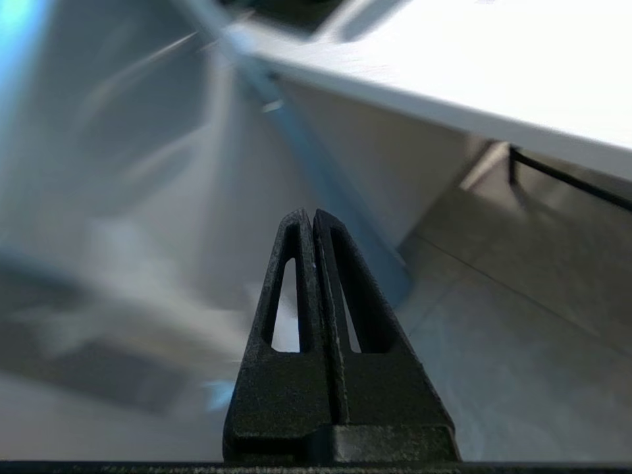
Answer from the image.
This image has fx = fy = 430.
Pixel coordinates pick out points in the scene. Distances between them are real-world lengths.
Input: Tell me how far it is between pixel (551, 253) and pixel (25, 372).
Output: About 125.2 cm
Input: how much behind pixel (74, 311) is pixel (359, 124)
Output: About 27.1 cm
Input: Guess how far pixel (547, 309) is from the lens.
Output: About 113.2 cm
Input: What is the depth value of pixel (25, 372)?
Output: About 70.6 cm
